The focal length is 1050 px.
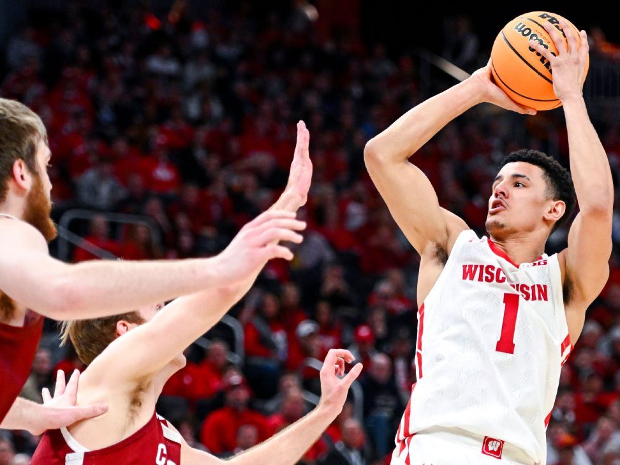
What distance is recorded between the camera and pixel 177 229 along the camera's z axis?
13.4m

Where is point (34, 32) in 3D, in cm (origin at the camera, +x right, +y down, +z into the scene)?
(-453, -328, 1719)

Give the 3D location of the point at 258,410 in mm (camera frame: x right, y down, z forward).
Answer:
(-558, 1910, 11252)

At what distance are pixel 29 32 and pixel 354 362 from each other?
342 inches

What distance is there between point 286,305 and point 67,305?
10.00 meters

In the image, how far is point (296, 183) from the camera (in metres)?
3.92

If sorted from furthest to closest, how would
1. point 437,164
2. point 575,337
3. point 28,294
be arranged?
1. point 437,164
2. point 575,337
3. point 28,294

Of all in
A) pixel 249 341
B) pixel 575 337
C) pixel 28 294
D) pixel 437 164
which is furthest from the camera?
pixel 437 164

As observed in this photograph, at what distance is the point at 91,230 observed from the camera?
42.7 ft

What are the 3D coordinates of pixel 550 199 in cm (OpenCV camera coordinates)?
(109, -15, 475)

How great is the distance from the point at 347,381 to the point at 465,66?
17.7 m

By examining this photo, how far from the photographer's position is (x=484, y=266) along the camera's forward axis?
14.4ft

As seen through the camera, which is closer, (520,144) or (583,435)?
(583,435)

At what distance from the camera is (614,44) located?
79.9 feet

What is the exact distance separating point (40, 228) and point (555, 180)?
2447 millimetres

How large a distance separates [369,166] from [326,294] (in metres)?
9.00

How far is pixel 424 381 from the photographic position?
14.0 feet

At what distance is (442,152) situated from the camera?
62.2ft

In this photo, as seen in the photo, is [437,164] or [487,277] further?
[437,164]

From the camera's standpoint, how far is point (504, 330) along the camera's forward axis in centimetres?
429

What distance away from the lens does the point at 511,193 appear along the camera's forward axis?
4698mm

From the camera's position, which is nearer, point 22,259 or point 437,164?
point 22,259

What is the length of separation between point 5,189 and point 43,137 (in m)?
0.24
